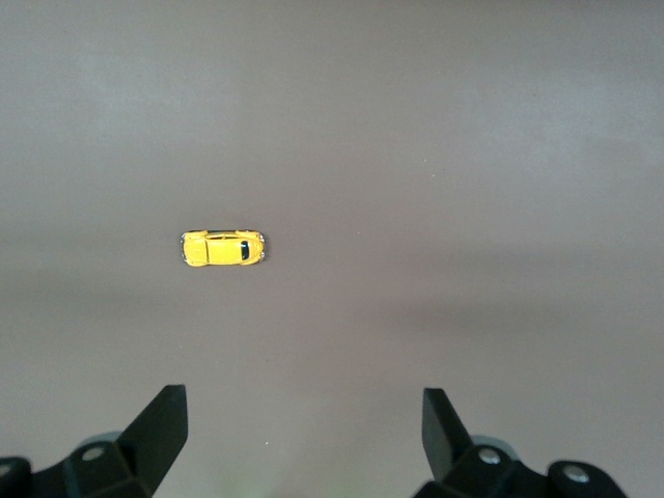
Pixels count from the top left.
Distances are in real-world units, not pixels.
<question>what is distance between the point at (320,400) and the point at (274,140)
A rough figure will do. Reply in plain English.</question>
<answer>Just about 38 cm.</answer>
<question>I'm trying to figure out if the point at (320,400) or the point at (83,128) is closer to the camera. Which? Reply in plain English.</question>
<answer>The point at (83,128) is nearer.</answer>
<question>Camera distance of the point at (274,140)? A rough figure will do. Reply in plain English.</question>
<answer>52 cm, roughly.</answer>
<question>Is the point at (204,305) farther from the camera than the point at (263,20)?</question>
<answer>Yes.</answer>
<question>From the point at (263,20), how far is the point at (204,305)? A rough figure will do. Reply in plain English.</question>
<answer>They're about 38 cm apart.</answer>
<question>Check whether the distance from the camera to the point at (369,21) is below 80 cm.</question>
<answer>Yes.</answer>
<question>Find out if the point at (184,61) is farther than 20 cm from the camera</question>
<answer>Yes.</answer>
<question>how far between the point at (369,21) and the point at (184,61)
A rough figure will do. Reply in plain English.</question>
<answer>Roughly 24 cm.</answer>
